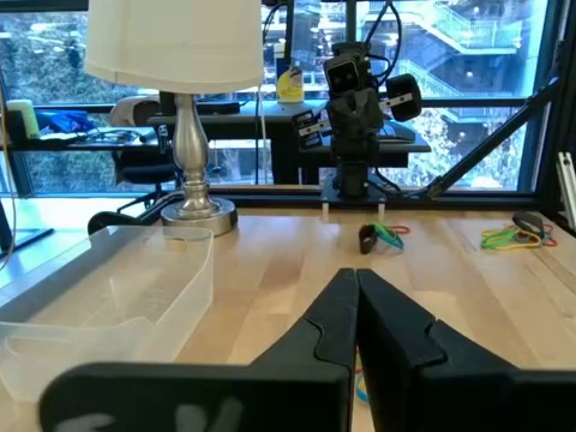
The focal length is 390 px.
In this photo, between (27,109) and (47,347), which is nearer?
(47,347)

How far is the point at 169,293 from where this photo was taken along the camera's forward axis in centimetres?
47.6

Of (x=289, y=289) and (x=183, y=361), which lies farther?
(x=289, y=289)

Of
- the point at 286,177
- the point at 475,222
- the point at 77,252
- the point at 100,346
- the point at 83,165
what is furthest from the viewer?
the point at 83,165

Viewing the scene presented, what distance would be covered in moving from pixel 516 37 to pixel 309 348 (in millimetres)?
3201

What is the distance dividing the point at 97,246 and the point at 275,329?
1.015 feet

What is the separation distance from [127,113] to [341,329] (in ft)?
8.996

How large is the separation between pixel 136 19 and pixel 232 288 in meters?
0.346

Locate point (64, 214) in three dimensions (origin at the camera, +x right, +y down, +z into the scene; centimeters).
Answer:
(-188.8, -1.4, 338.8)

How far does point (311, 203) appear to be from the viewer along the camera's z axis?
77.1 centimetres

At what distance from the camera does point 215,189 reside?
87.6 cm

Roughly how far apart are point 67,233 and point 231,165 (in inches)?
59.08

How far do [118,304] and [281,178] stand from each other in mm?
771

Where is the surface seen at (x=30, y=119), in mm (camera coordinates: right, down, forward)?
(-1423, -535, 2231)

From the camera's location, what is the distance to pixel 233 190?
0.859 metres

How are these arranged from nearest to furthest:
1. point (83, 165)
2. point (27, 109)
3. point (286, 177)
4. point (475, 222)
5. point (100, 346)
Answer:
point (100, 346) < point (475, 222) < point (286, 177) < point (27, 109) < point (83, 165)

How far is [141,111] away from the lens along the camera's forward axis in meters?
2.509

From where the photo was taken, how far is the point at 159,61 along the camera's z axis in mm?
494

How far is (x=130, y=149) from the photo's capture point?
2.248 meters

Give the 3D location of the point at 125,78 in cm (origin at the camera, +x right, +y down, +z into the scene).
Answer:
(-20.2, -17.1, 49.7)

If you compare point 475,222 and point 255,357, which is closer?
point 255,357

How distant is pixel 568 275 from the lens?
18.74 inches

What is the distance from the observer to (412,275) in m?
0.494
